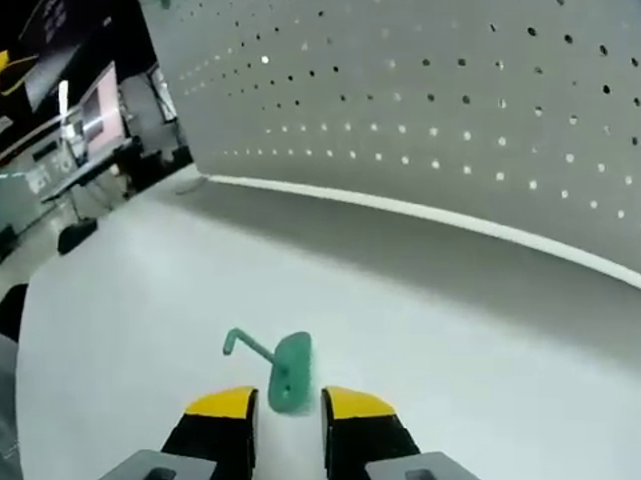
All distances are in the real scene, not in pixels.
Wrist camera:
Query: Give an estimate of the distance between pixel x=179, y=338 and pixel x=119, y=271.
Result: about 162 mm
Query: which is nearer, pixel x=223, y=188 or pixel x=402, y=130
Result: pixel x=402, y=130
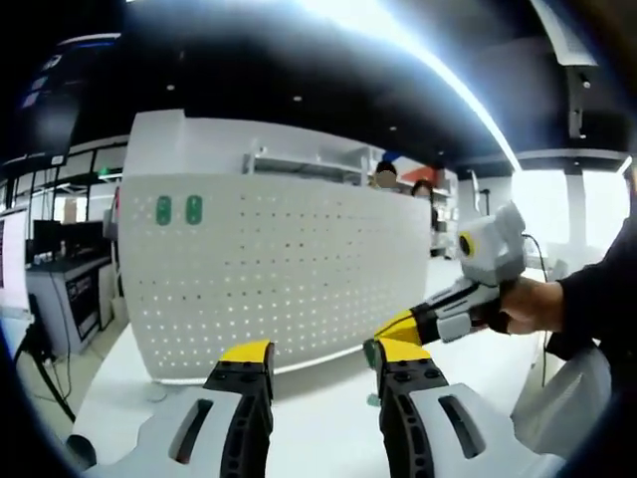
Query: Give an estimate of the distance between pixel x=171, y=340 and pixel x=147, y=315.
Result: about 59 mm
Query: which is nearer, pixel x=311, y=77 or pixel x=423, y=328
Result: pixel x=423, y=328
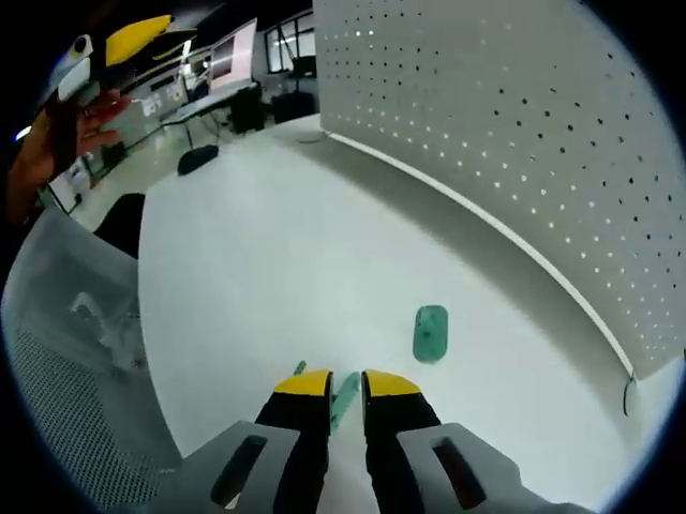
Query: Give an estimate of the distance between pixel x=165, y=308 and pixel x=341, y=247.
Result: about 187 mm
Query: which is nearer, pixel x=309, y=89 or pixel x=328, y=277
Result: pixel x=328, y=277
